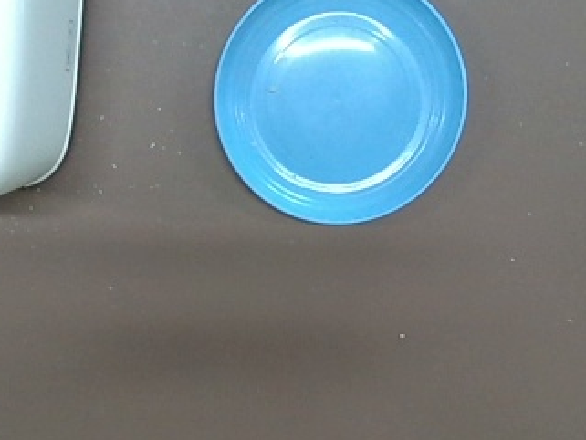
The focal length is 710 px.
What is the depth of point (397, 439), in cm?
64.0
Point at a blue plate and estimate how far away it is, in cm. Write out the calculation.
Location: (342, 75)
Opposite edges: (214, 96), (466, 96)
Span in pixels = 466 - 214 = 252 px
Real span ≈ 19.8 cm
Depth = focal length · real span / span in pixels = 710 · 19.8 / 252 = 55.8 cm
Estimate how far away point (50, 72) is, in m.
0.49
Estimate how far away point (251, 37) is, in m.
0.56
